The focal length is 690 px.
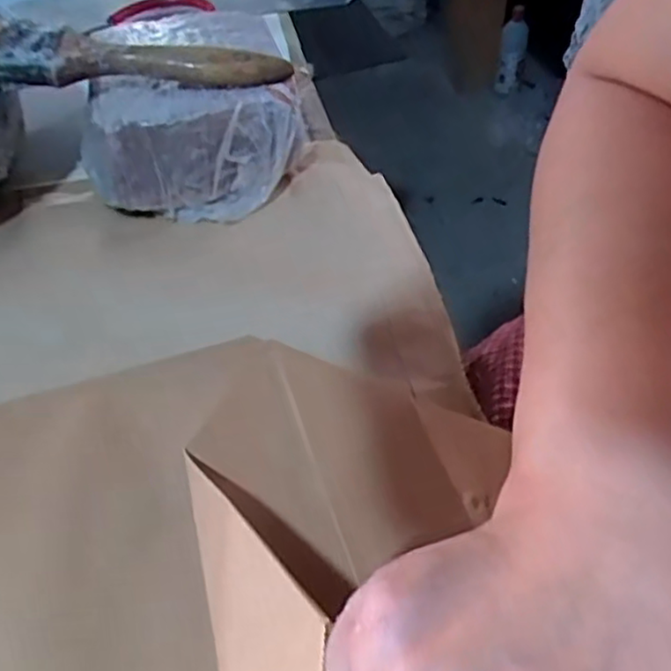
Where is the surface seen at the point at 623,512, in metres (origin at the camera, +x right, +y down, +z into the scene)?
(0.071, 0.044, 0.171)

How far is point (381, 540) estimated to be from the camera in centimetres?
25.4

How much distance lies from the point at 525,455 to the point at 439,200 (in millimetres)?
1337

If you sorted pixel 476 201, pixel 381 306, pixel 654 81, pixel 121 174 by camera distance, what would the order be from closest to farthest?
1. pixel 654 81
2. pixel 381 306
3. pixel 121 174
4. pixel 476 201

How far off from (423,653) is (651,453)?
0.261 ft

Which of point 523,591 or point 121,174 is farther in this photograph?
point 121,174

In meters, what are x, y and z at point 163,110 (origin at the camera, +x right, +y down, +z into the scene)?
(-0.094, -0.123, 0.378)

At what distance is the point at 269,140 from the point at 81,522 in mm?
230

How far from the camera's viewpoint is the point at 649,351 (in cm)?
20.2

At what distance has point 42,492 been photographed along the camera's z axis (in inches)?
11.31

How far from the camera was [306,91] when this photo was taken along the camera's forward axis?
51.9cm

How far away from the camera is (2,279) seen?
367 millimetres

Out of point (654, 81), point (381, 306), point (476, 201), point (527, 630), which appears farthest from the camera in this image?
point (476, 201)

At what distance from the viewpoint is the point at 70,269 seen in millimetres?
377

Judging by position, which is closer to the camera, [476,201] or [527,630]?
[527,630]

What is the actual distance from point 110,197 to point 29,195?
0.257 feet

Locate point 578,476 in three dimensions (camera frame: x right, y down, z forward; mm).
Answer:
(63, 37, 179)

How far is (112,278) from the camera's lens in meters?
0.373

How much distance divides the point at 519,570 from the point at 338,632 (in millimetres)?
46

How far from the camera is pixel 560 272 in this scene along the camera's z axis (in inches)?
9.41

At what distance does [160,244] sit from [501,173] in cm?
124.7

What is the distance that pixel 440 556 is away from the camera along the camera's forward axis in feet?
0.564
